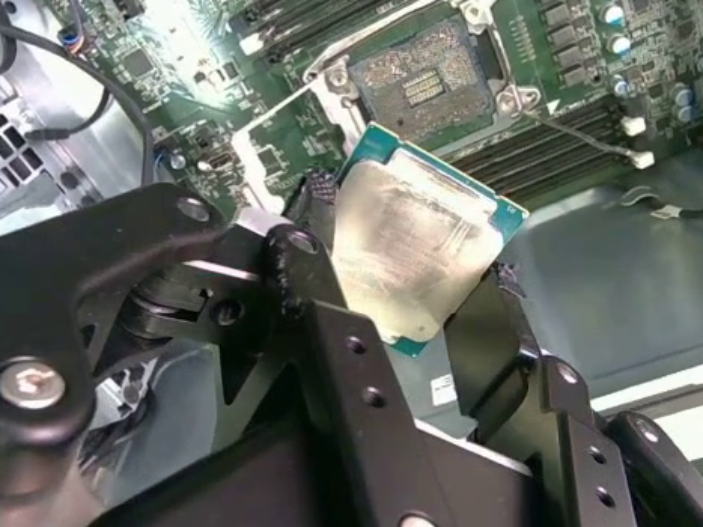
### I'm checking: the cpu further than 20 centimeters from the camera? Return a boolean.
false

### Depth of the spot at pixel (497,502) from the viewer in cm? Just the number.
8.2

